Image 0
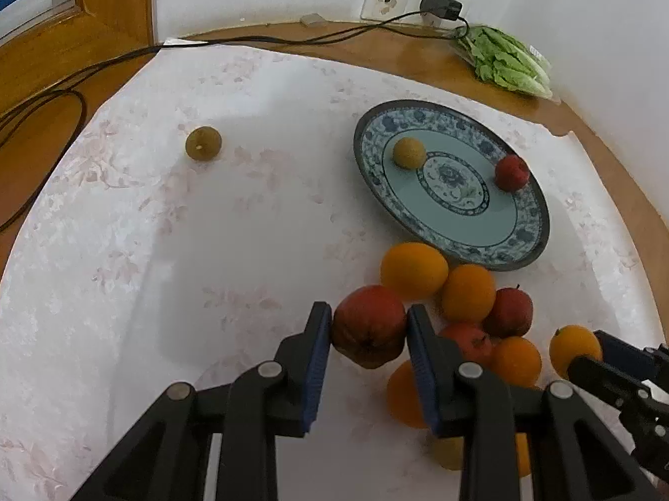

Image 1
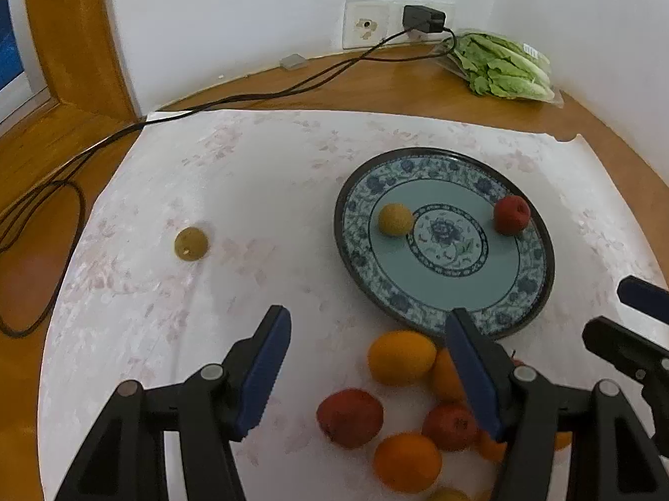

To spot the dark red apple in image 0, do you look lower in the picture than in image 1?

yes

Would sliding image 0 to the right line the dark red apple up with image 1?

yes

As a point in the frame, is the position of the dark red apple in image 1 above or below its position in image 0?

above

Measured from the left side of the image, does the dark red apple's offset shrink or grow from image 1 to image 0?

shrink

